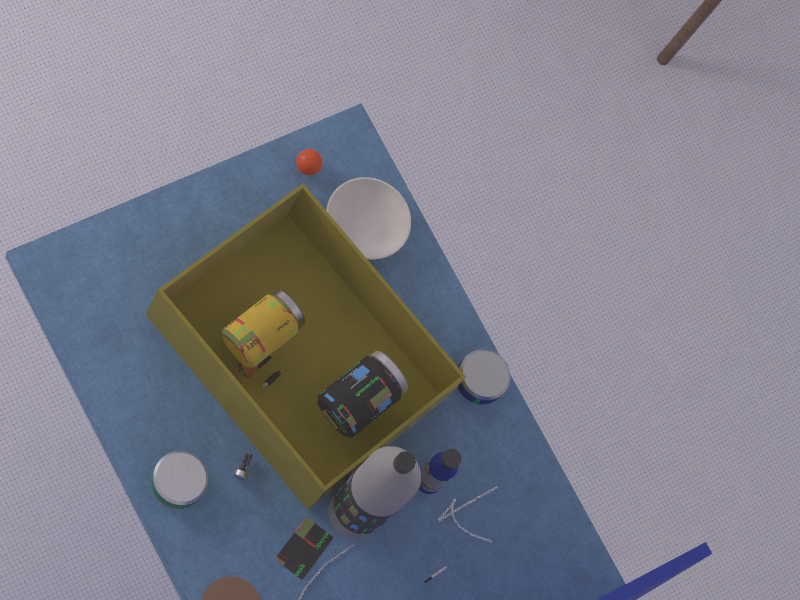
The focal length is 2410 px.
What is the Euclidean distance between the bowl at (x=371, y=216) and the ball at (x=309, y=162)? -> 0.14 meters
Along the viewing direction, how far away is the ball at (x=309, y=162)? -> 3.90 meters
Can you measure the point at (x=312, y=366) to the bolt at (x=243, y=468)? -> 0.21 meters
